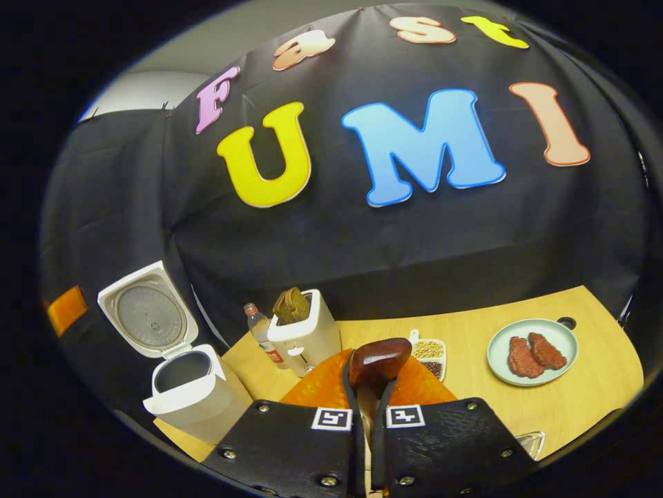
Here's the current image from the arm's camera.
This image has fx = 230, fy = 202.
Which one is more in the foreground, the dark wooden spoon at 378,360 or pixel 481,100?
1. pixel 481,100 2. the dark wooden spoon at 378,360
2
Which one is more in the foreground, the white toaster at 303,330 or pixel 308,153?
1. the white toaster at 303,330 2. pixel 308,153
1
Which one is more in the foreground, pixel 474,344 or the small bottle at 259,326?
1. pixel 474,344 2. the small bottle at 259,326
1
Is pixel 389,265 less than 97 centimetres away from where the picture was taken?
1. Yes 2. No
1
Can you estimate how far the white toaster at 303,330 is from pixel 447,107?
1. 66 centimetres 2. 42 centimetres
1
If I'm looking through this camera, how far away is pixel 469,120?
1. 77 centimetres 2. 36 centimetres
2
